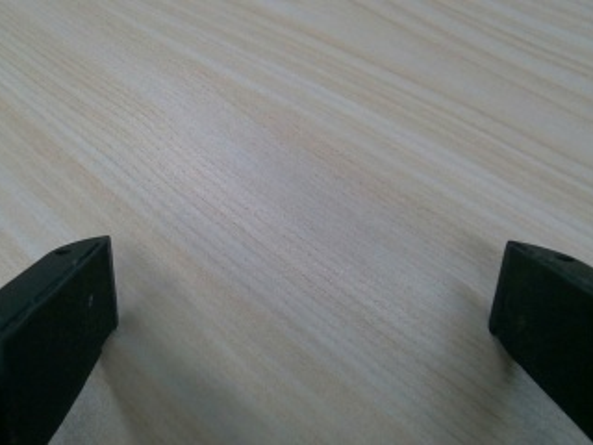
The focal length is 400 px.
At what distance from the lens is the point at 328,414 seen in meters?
0.09

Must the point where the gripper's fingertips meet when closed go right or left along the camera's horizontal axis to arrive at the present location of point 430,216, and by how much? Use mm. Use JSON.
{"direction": "right", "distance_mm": 38}

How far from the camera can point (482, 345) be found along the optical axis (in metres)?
0.10

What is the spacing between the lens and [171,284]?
100mm

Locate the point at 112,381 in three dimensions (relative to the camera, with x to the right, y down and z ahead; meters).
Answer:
(-0.043, 0.037, 0.089)

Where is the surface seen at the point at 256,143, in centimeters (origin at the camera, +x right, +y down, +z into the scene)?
(-1.2, -2.4, 12.2)

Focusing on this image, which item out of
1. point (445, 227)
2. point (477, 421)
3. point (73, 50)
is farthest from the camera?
point (73, 50)

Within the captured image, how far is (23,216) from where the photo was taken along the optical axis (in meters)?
0.10

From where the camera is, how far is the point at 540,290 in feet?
0.26

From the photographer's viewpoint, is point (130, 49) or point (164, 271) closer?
point (164, 271)

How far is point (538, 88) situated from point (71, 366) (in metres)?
0.16

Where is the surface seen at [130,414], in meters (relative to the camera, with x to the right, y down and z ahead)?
(-0.037, 0.043, 0.086)

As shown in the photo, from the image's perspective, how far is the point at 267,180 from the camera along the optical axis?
11.6 cm

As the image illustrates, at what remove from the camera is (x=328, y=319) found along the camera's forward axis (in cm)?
9.9

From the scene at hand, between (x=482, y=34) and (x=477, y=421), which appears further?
(x=482, y=34)

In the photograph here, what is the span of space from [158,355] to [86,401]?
0.02 meters

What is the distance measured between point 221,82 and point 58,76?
0.182ft

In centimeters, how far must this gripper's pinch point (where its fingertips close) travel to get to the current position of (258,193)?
2.0

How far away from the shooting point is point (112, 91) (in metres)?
0.13

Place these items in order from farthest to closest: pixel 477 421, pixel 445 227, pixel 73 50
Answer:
pixel 73 50, pixel 445 227, pixel 477 421

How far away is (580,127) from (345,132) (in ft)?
0.24

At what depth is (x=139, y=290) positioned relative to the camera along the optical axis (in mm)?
99

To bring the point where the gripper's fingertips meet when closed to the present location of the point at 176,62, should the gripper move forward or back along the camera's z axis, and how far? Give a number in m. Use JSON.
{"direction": "forward", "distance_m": 0.022}

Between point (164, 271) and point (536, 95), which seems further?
point (536, 95)

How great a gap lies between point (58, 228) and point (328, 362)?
0.08m

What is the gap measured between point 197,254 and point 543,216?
0.315 feet

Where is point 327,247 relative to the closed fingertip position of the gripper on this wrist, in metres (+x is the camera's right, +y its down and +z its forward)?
(0.009, -0.002, -0.005)
